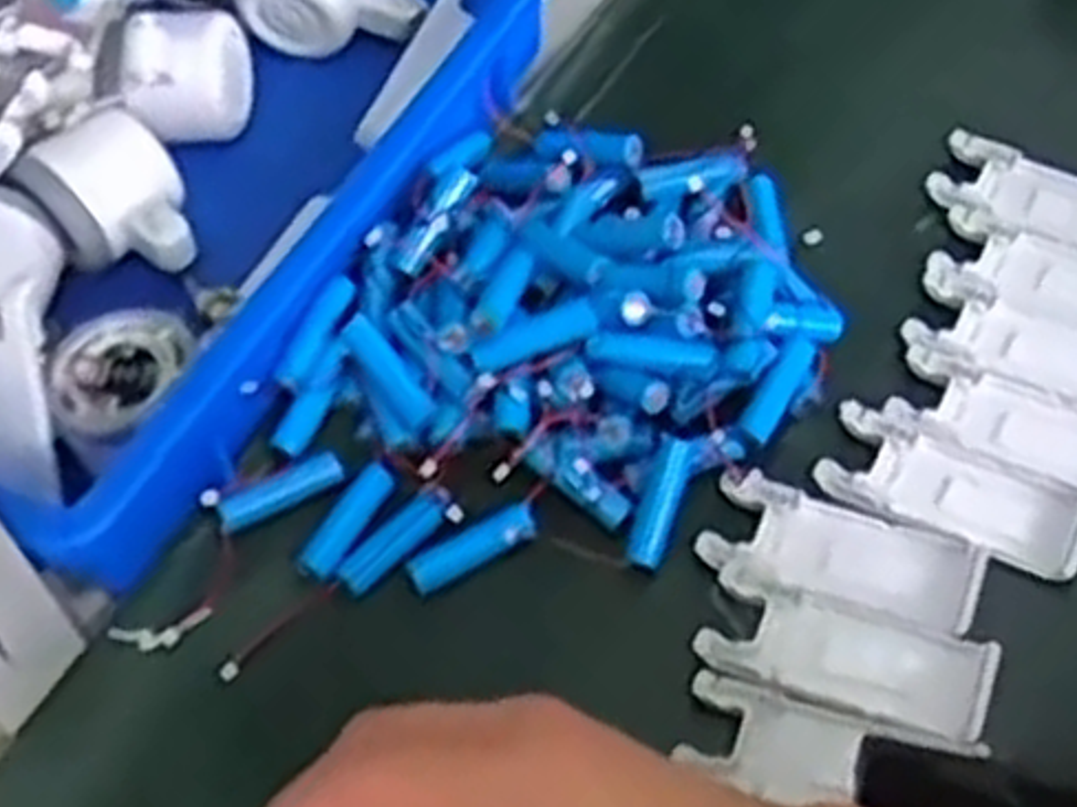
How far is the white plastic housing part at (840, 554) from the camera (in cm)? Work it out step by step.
Edge pixels: (700, 535), (970, 625)
Real span ~ 11.0 cm
Apparent span = sqrt((970 - 700)**2 + (625 - 535)**2) = 285 px
Focal length ~ 1560 px
Depth = focal length * real span / apparent span = 1560 * 11.0 / 285 = 60.2 cm
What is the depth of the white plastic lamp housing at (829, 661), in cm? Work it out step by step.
Edge pixels: (699, 631), (988, 706)
Real span ~ 11.0 cm
Apparent span = sqrt((988 - 699)**2 + (706 - 631)**2) = 299 px
Depth = focal length * real span / apparent span = 1560 * 11.0 / 299 = 57.4 cm
